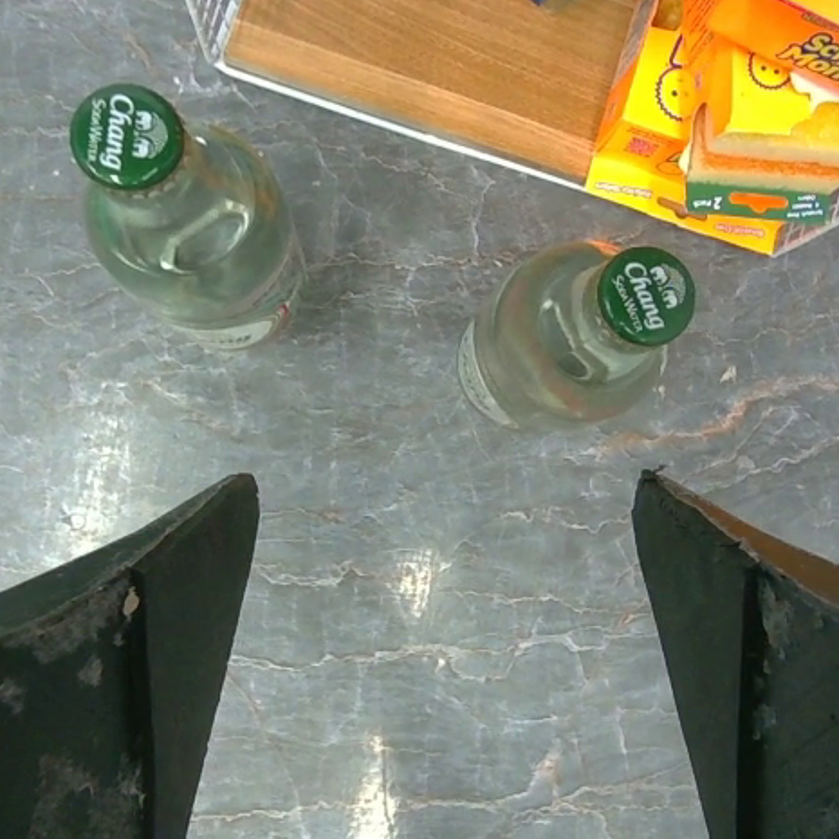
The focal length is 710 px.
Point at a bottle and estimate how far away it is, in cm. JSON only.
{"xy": [186, 212], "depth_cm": 19.2}
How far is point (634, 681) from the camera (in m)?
0.349
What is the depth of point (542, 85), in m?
0.349
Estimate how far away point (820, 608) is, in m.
0.078
